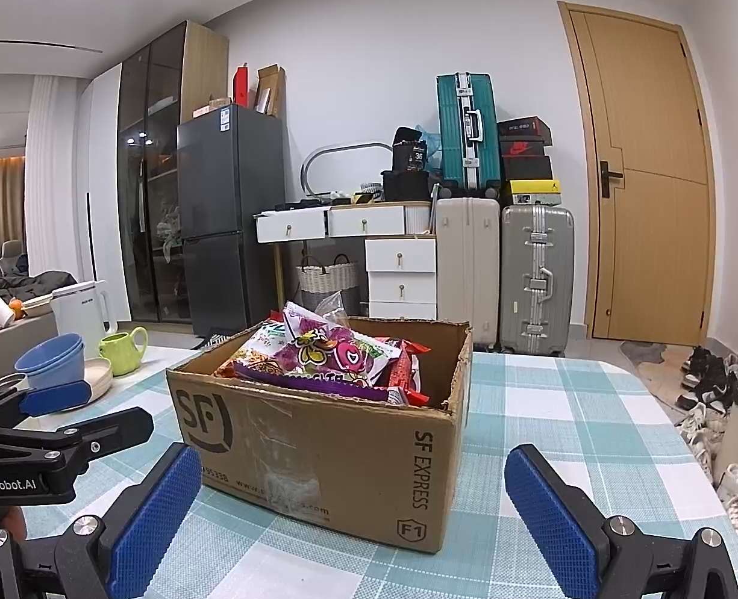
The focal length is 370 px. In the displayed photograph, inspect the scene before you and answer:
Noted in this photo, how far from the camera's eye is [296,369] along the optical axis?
239mm

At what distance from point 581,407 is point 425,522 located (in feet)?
0.967

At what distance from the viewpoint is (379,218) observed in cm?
192.5

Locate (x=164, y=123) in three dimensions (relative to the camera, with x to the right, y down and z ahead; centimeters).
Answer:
(-156.3, -144.1, 233.8)

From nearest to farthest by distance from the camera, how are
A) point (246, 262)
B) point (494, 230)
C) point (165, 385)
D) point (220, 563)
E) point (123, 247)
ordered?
point (220, 563) → point (165, 385) → point (494, 230) → point (246, 262) → point (123, 247)

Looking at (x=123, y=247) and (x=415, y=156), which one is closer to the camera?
(x=415, y=156)

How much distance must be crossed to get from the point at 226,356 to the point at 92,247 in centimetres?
358.7

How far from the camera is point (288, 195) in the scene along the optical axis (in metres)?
2.491

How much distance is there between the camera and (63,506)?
0.689ft

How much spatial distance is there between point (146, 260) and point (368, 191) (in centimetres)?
194.1

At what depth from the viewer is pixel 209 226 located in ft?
7.298

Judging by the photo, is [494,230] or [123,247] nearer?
[494,230]

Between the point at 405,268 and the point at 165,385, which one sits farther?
the point at 405,268

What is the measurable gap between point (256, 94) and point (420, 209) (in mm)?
1623

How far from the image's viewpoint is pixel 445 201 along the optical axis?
5.819ft

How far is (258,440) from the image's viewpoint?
22.6cm

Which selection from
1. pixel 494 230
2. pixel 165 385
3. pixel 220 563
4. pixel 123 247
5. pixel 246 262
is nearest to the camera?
pixel 220 563

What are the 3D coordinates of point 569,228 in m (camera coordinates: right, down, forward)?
(0.971, -0.370, 1.595)

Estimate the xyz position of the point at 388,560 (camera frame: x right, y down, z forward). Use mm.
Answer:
(15, 170, 199)

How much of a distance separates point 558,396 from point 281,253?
6.958 feet

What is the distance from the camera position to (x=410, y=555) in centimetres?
20.2

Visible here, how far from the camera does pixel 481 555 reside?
0.195m

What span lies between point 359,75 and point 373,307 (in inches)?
62.66
